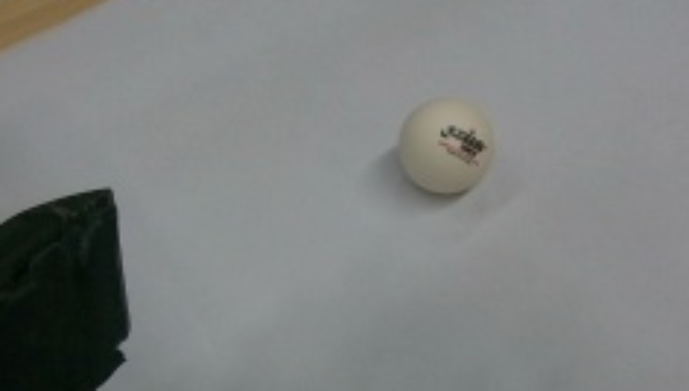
Prompt: What is the direct line distance between the ball at pixel (448,147) and pixel (658,188)?
Response: 9.8 centimetres.

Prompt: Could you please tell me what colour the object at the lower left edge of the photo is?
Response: Very dark, nearly black

Prompt: distance camera the ball at pixel (448,147)
Response: 24.7 centimetres.

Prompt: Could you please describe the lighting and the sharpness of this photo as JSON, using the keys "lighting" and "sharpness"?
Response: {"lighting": "dim", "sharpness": "slightly blurry"}

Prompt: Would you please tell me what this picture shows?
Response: The picture shows an off-white ball with small printed markings resting on a plain pale grey surface, with a dark object at the lower left edge.

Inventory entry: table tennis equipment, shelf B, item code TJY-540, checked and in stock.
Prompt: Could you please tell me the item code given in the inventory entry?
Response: The item code is TJY-540.

Prompt: Need to know how much deeper pixel (456,281) is than pixel (21,337).
Response: 18.0 centimetres.

